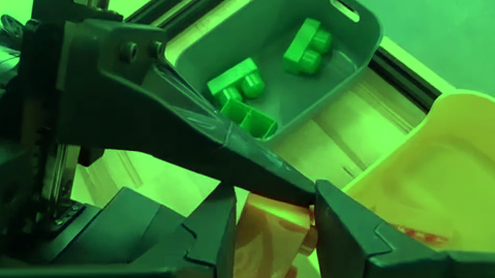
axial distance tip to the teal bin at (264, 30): 34.5 cm
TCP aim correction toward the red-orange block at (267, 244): left: 0.2 cm, down: 0.8 cm
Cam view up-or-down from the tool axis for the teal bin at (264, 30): up
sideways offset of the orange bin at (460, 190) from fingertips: right: 20.2 cm
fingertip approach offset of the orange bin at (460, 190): 18.6 cm
